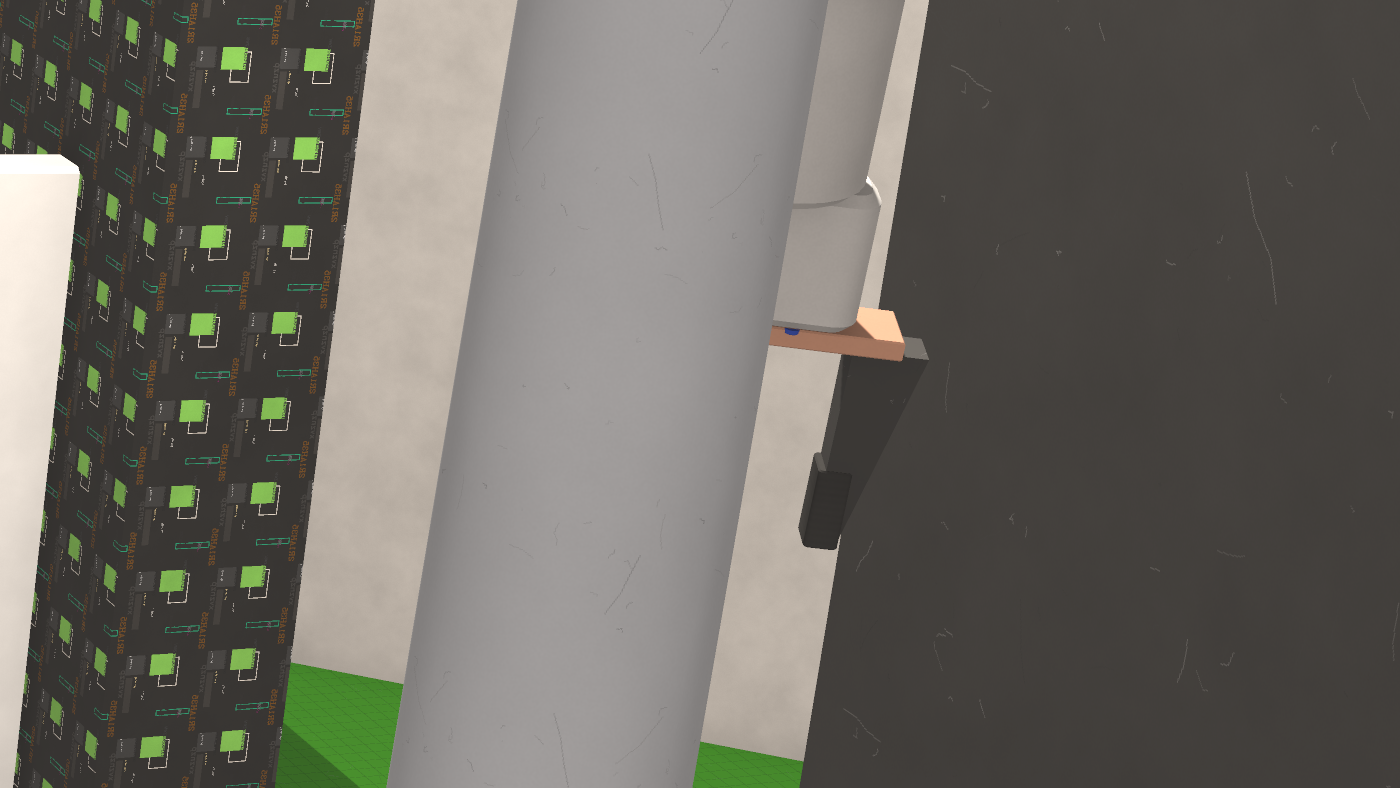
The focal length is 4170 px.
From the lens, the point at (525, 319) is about 36.4 inches away.
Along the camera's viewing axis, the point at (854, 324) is 47.2 inches out.
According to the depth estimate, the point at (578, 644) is 36.4 inches from the camera.
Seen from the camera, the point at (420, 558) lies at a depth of 168.5 inches.
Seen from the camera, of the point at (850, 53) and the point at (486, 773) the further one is the point at (850, 53).
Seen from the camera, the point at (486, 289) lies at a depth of 36.8 inches.
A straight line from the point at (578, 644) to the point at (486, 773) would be 1.4 inches long.
